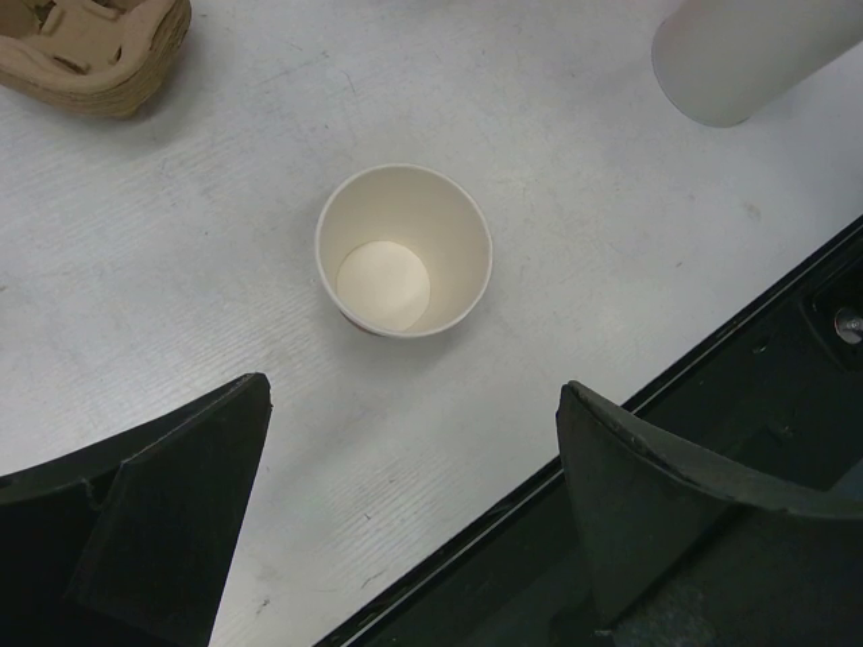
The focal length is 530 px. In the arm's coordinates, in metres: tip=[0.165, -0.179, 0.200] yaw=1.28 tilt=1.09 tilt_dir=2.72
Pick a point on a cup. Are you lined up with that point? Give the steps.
Cup: at (402, 239)
Going straight down, the gripper lands at: (353, 411)
Gap right in the picture ≈ 0.027 m
Gap up in the picture ≈ 0.111 m
Picture right, in the arm's axes = (cos(yaw), sin(yaw)) = (cos(1.28), sin(1.28)) = (0.287, 0.958)
Picture up, in the arm's axes = (-sin(yaw), cos(yaw)) = (-0.958, 0.287)
Move = gap right × picture right + gap up × picture up = 0.027 × (0.287, 0.958) + 0.111 × (-0.958, 0.287) = (-0.099, 0.058) m
Target = tip + move = (0.165, -0.179) + (-0.099, 0.058) = (0.066, -0.121) m
Distance to move = √((-0.099)² + 0.058²) = 0.115 m
Lined up (within 0.02 m)? 0.115 ≥ 0.02, so no
